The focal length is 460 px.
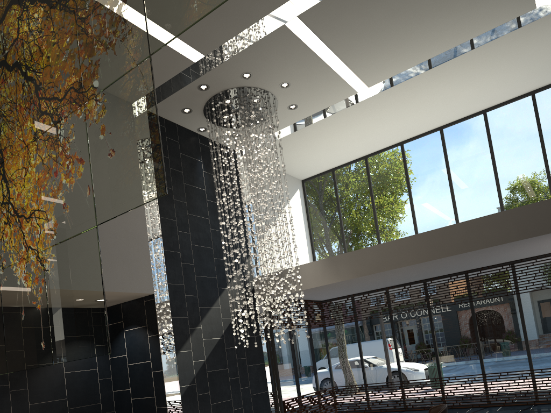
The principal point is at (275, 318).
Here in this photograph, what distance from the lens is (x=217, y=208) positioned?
8.87m

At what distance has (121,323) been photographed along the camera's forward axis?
7705mm

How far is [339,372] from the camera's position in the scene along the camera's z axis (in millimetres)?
11261

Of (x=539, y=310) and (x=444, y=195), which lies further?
(x=444, y=195)

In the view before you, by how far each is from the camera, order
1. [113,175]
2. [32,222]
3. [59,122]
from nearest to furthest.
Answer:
[113,175] < [59,122] < [32,222]

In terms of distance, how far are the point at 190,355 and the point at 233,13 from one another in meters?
4.91

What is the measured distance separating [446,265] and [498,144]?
2896mm

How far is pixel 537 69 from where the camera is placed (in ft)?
26.7

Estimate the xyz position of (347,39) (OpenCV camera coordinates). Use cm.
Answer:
(104, -401, 668)

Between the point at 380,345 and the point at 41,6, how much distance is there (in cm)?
937

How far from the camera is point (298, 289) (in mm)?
9191

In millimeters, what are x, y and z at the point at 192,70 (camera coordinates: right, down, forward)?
(-1228, -3678, 6899)

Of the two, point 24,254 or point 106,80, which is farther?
point 24,254

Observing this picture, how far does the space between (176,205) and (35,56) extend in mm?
5713

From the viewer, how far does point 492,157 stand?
30.4 feet

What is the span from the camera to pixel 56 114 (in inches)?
87.1

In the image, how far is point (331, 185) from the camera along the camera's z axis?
11.4 meters

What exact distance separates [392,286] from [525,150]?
3.66 meters

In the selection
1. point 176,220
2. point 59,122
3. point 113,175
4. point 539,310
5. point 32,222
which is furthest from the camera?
point 539,310

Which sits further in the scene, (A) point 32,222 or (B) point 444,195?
(B) point 444,195

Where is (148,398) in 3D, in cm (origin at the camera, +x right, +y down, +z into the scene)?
(-200, 128, 734)

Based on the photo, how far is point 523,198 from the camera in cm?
899

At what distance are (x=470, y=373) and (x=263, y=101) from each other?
6.64 meters
